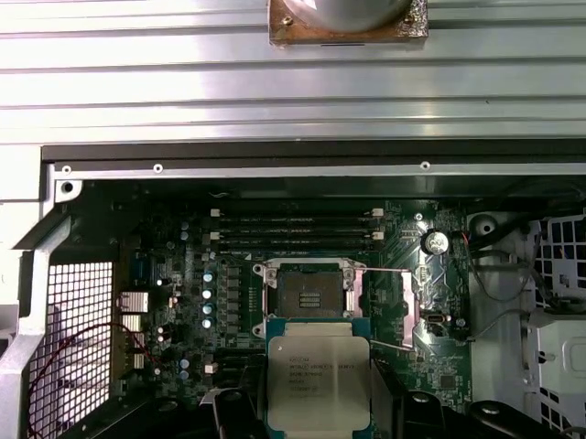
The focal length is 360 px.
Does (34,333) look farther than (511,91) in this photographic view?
No

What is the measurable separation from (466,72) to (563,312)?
0.233 metres

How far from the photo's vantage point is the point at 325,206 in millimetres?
333

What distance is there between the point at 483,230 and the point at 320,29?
252 millimetres

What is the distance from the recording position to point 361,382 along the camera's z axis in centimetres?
14.8

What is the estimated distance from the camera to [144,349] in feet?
1.021

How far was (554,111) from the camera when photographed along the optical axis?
1.132 ft

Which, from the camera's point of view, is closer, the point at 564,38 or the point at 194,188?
the point at 194,188

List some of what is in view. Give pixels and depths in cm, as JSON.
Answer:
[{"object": "cpu cover", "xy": [409, 312], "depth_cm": 32.4}]

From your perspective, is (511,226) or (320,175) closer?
(320,175)

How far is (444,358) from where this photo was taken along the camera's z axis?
0.320 meters

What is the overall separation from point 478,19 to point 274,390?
1.290ft

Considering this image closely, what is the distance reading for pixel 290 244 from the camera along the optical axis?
33.1cm

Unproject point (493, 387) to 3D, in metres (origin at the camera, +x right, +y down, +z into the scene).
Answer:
(0.185, 0.150, 0.329)

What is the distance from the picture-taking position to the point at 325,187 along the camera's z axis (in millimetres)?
288

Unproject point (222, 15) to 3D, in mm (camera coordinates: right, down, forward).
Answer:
(-71, -213, 366)

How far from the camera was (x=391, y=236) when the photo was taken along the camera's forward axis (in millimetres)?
330

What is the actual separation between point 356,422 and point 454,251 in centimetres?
22.8
